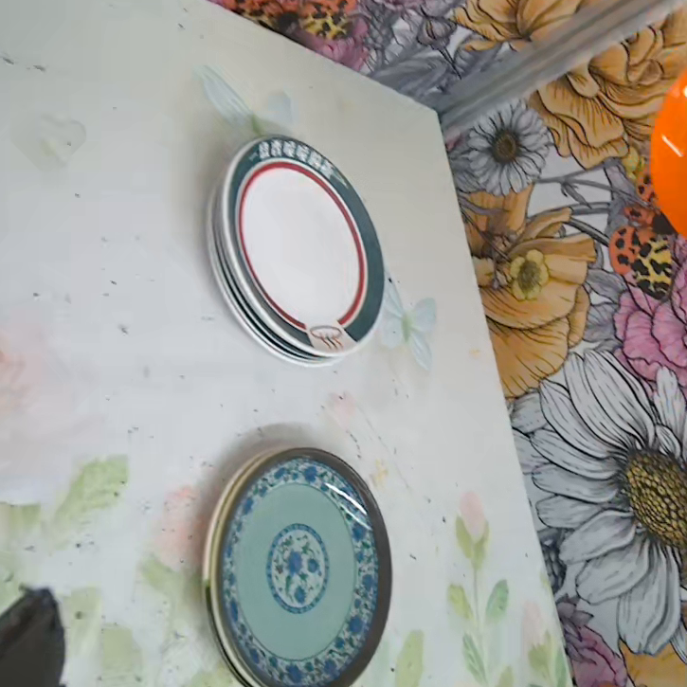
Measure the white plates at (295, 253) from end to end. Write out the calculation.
True size ~ 17.7 cm
Opposite edges: (258, 140), (331, 359)
Size in the image = sqrt((331 - 258)**2 + (359 - 140)**2) = 231 px
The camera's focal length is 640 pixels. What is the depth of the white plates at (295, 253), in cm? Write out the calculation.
Distance = focal length * true size / size in the image = 640 * 17.7 / 231 = 49.0 cm
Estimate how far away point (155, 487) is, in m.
0.409
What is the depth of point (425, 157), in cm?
81.2
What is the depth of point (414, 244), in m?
0.725
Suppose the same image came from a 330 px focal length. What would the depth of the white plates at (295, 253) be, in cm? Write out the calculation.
Distance = focal length * true size / size in the image = 330 * 17.7 / 231 = 25.3 cm
